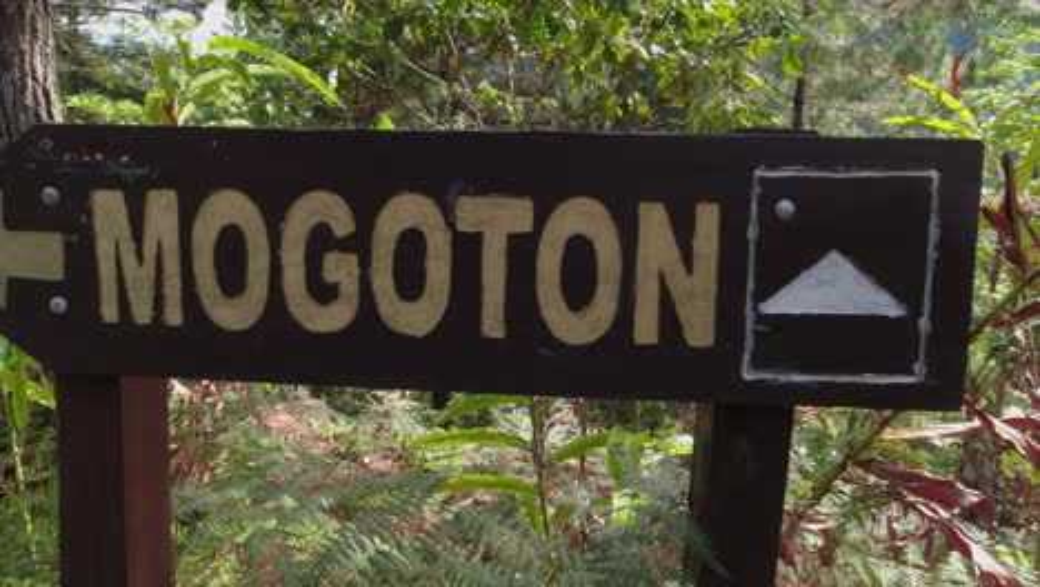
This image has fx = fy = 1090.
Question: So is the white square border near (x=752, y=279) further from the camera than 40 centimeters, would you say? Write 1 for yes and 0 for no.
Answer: 1

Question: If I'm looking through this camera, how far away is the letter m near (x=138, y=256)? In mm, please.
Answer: 969 millimeters.

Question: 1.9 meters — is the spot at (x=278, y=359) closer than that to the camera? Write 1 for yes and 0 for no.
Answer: 1

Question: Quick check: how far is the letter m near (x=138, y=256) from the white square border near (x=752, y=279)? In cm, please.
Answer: 53.5 centimeters.

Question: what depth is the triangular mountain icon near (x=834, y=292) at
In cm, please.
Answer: 90.7 centimeters.

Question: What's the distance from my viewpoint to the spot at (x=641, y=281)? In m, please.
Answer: 0.921 meters.

